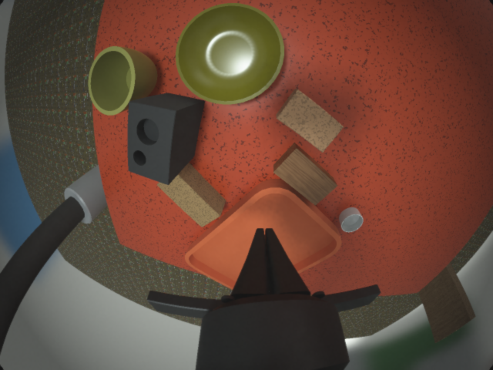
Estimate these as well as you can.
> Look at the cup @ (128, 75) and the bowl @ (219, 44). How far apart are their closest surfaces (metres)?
0.03 metres
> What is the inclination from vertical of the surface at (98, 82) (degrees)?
3°
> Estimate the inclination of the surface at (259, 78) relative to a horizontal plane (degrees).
46°
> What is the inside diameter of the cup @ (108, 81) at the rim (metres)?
0.06 metres
